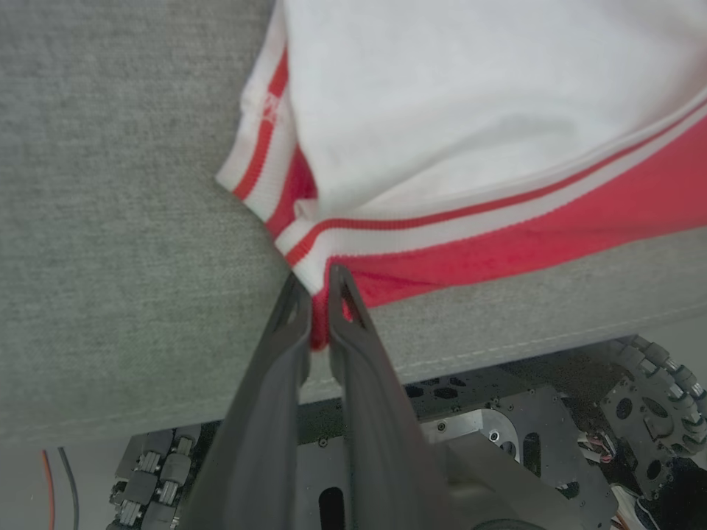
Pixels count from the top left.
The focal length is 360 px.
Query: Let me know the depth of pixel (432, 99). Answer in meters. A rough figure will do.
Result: 0.10
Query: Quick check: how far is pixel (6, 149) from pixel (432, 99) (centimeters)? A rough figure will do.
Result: 11
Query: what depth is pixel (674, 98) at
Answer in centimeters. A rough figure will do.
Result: 12
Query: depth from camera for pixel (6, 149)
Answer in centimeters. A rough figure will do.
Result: 7
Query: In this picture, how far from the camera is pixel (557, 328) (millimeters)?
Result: 148
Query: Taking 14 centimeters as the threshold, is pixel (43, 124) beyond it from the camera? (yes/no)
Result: no
